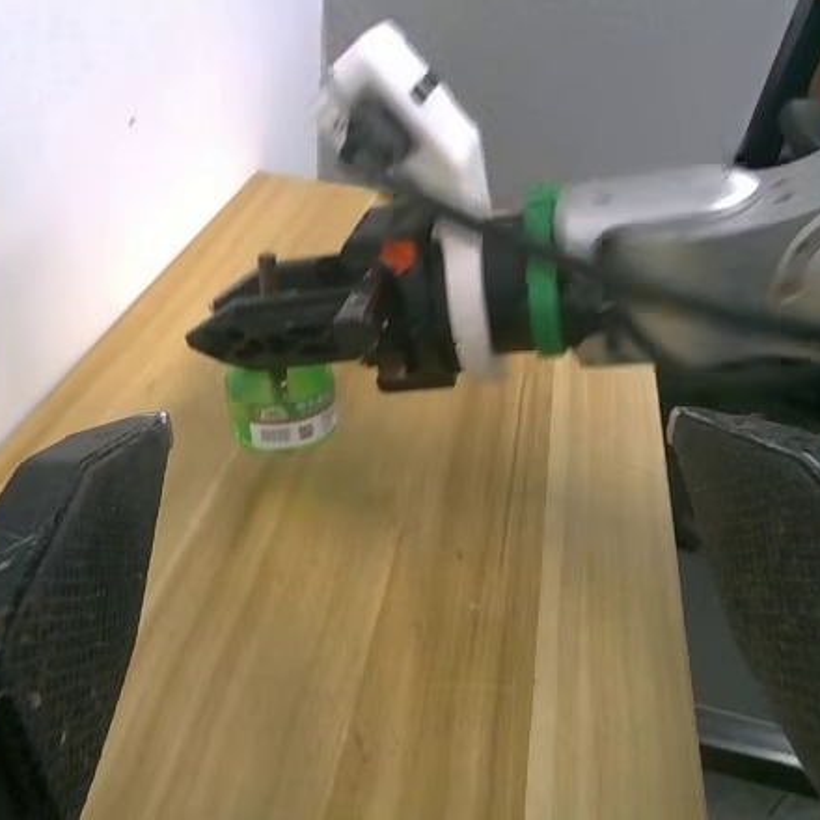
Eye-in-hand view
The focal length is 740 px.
Ignore everything else; how wide is the small green liquid bottle in cm?
=> 4.0 cm
Estimate depth: the small green liquid bottle. (Unit: cm)
=> 27.3 cm
